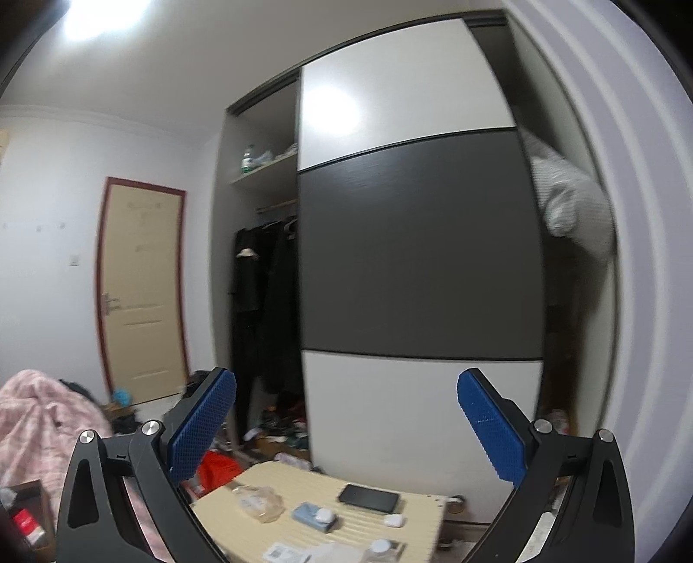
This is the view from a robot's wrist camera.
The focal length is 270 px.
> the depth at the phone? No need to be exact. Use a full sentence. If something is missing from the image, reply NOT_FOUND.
Measured from the camera, the phone is 21 inches away.
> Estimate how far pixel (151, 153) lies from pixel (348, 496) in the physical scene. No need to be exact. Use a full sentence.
The distance from pixel (348, 496) to pixel (151, 153) is 107 inches.
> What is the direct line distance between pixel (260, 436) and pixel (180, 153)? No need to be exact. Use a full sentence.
The distance from pixel (260, 436) to pixel (180, 153) is 98 inches.
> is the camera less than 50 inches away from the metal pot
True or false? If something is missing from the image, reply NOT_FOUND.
NOT_FOUND
